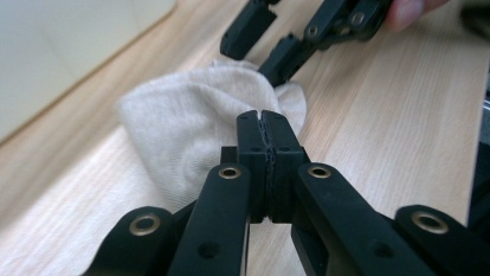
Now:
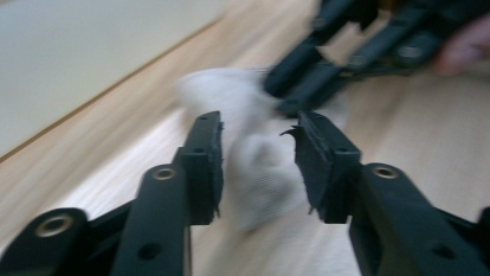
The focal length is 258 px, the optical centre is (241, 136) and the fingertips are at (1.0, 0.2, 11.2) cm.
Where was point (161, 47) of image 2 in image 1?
[111, 49]
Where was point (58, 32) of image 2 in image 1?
out of view
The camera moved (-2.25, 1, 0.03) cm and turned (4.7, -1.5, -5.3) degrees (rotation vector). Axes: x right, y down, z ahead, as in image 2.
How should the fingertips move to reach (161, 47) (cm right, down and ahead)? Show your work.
In image 1: (111, 49)
Lens distortion: small
Corrected for the turn = (111, 49) rotated by (-4.7, 1.5, 5.3) degrees = (130, 62)
Shift in x = 130 - 161 = -31 px
Pixels from centre = 130 - 241 = -111 px
Depth = (focal length × move right - pixels from centre × move ahead) / shift = (258 × (-2.25) - (-111) × 0.03) / (-31) = (-580.5 - (-3.33)) / (-31) = -577.17 / (-31) = 18.6 cm
Right of the camera = (x - centre x) × depth / focal length = (161 - 241) × 18.6 / 258 = -5.8 cm
Down from the camera = (y - centre y) × depth / focal length = (47 - 136) × 18.6 / 258 = -6.4 cm
From the fingertips = (right, down, depth) - fingertips = (-5.8, -6.4, 18.6) - (1.0, 0.2, 11.2) = (-6.8, -6.6, 7.4) cm
Would closing now pinch that exact spot? no
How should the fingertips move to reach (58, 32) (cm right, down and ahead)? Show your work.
In image 1: out of view, so can't triangulate
Depth by eye ≈ 11.8 cm
Right of the camera = (x - centre x) × depth / focal length = (58 - 241) × 11.8 / 258 = -8.4 cm
Down from the camera = (y - centre y) × depth / focal length = (32 - 136) × 11.8 / 258 = -4.8 cm
From the fingertips = (right, down, depth) - fingertips = (-8.4, -4.8, 11.8) - (1.0, 0.2, 11.2) = (-9.4, -5.0, 0.6) cm
Would closing now pinch that exact spot? no
